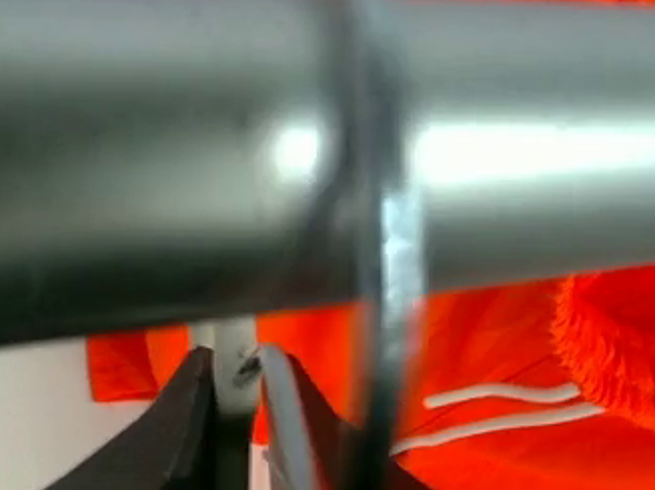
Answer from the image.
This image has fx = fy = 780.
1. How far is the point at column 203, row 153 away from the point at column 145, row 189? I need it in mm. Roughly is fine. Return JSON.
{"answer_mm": 8}
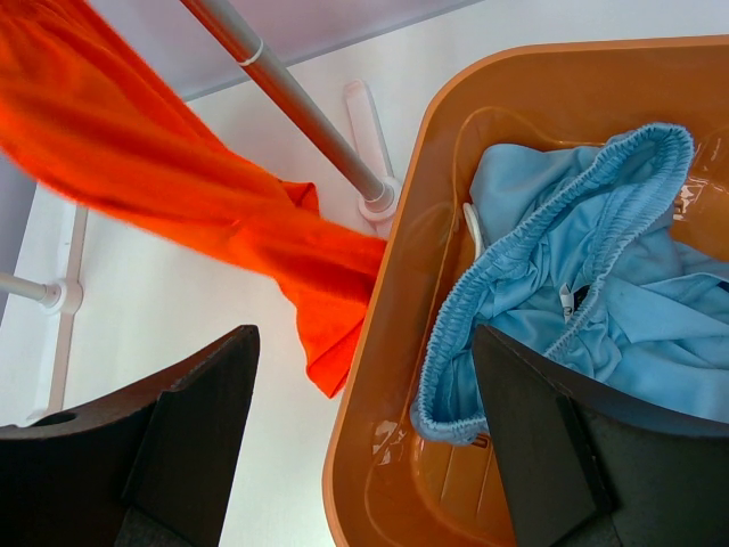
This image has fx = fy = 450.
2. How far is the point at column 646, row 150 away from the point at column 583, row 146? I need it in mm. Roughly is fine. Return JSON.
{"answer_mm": 52}
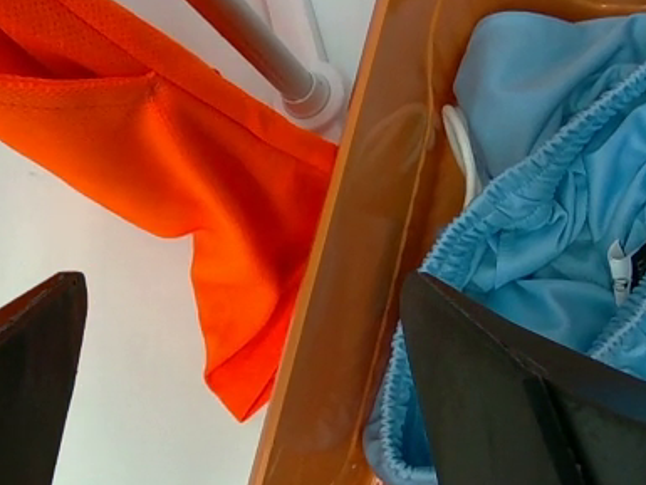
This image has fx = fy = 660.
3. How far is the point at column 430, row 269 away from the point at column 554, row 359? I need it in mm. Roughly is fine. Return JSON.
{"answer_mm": 246}
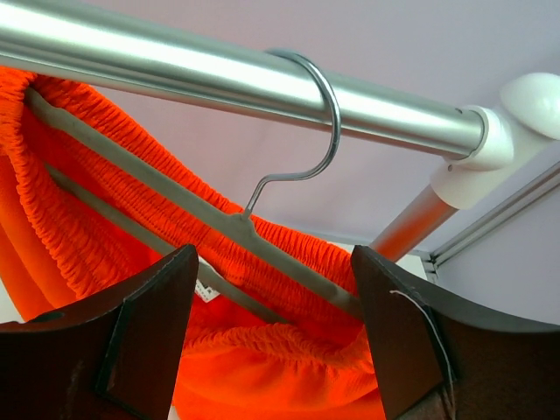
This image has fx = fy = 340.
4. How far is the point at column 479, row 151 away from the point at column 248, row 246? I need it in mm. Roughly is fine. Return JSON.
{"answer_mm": 110}
